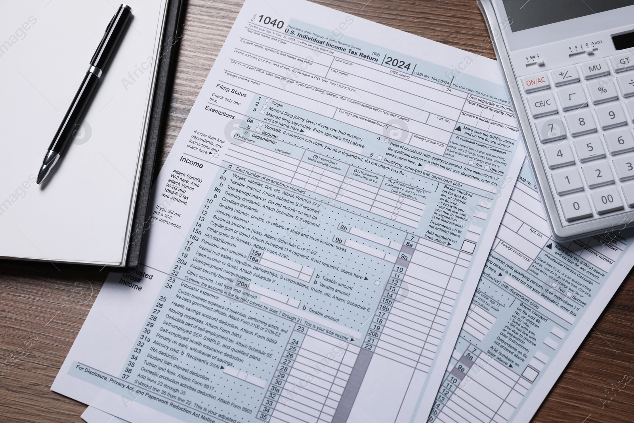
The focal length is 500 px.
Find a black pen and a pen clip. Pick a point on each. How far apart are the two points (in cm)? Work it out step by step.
Black pen: at (85, 88), depth ≈ 33.3 cm
Pen clip: at (104, 38), depth ≈ 34.0 cm
Offset across the image ≈ 3.7 cm
Depth offset = 34.0 − 33.3 = 0.7 cm
Straight-line distance = √(offset across the image² + depth offset²) = √(3.7² + 0.7²) = 3.8 cm
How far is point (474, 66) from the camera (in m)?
0.348
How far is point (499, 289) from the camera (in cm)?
32.1
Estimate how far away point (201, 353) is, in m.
0.311
